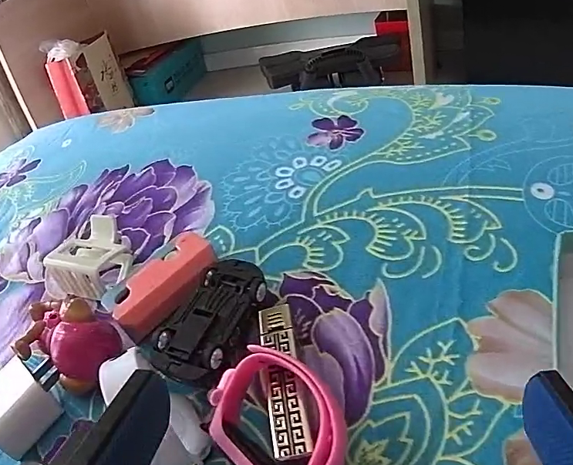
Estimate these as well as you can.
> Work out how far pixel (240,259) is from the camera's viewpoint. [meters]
0.278 m
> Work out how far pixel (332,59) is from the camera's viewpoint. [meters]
1.020 m
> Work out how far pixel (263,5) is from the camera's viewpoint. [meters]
1.380 m
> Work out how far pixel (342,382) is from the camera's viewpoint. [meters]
0.204 m
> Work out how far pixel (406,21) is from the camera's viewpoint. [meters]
1.289 m
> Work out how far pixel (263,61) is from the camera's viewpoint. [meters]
1.352 m
